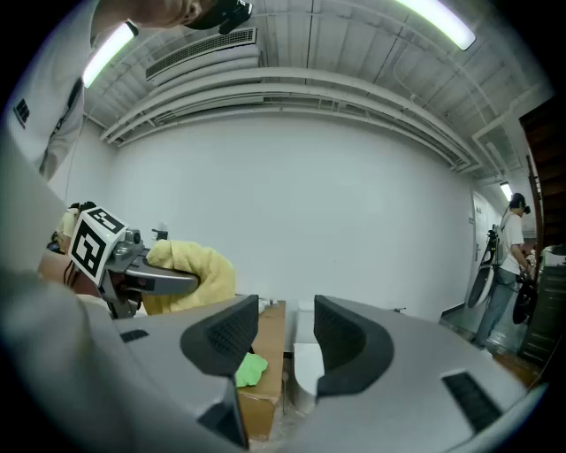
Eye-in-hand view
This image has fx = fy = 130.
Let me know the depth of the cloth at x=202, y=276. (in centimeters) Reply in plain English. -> 16.9 cm.
